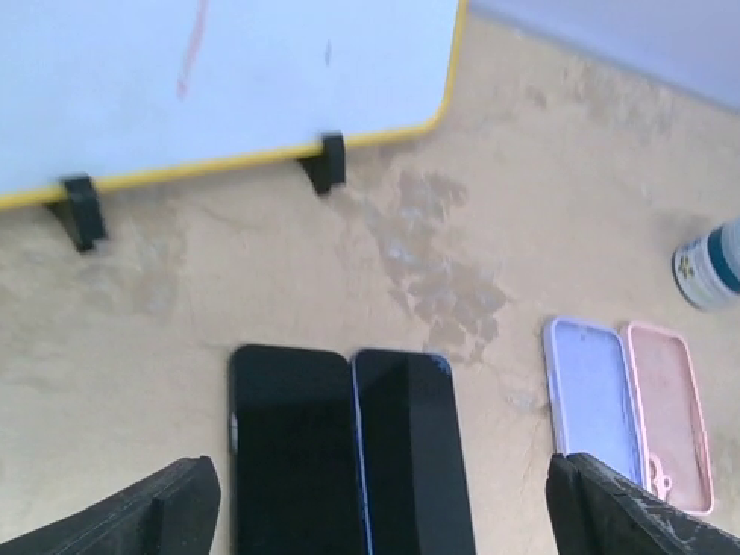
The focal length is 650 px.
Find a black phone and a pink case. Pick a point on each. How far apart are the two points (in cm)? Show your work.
Black phone: at (296, 495), depth ≈ 34.1 cm
Pink case: at (667, 404), depth ≈ 53.0 cm
Difference in the image plane ≈ 26.9 cm
Depth difference = 53.0 - 34.1 = 18.9 cm
Straight-line distance = sqrt(difference in the image plane^2 + depth difference^2) = sqrt(26.9^2 + 18.9^2) = 32.9 cm
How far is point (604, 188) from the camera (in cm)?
57.8
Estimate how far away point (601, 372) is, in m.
0.495
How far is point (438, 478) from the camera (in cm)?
38.7
